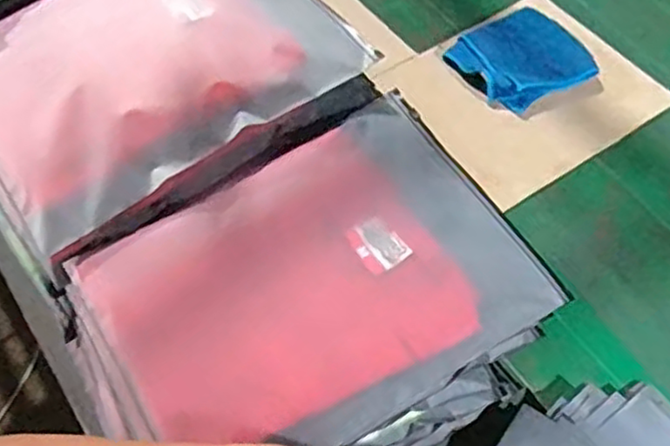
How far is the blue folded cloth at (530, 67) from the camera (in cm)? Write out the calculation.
Endpoints: (442, 56), (599, 71)
True size ≈ 20.9 cm
Apparent size = √((599 − 442)² + (71 − 56)²) = 158 px
Focal length ≈ 680 px
Distance from the camera = focal length × true size / apparent size = 680 × 20.9 / 158 = 89.9 cm
